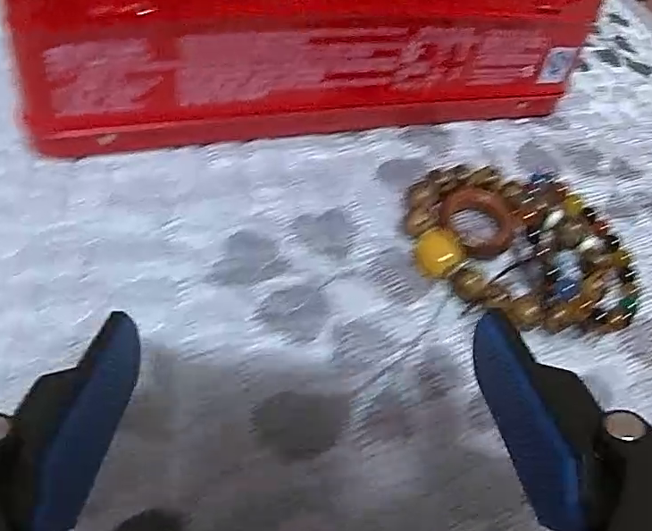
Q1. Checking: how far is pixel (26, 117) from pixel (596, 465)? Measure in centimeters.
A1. 19 centimeters

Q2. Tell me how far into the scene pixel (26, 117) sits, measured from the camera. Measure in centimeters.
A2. The camera is 17 centimeters from pixel (26, 117).

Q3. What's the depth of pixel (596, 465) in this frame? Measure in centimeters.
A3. I'd say 7 centimeters.

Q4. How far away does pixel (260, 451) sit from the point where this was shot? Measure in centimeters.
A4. It's about 14 centimeters away.

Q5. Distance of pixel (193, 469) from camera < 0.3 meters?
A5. Yes.

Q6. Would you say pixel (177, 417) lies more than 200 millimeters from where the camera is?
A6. No.

